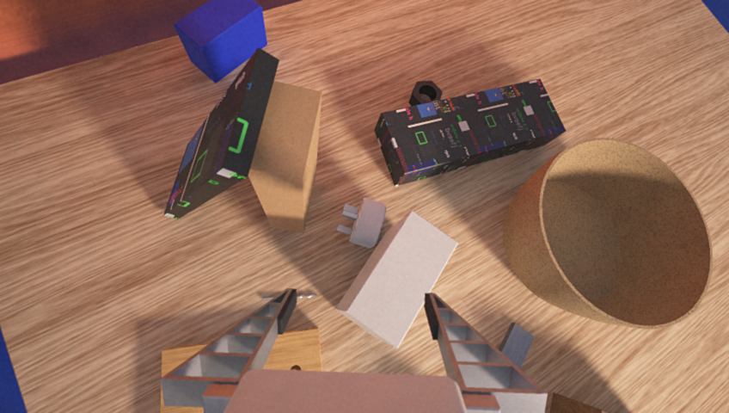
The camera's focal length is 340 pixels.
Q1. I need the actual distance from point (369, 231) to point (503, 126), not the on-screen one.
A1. Approximately 7.5 inches.

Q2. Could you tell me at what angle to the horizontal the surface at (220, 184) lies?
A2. Approximately 90 degrees.

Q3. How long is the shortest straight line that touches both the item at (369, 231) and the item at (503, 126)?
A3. Approximately 1.3 inches.

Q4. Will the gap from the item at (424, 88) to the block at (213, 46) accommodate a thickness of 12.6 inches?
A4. No.

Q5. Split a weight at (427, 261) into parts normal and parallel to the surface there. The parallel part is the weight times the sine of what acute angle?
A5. Approximately 0 degrees.

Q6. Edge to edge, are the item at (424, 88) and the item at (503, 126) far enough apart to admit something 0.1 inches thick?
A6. Yes.

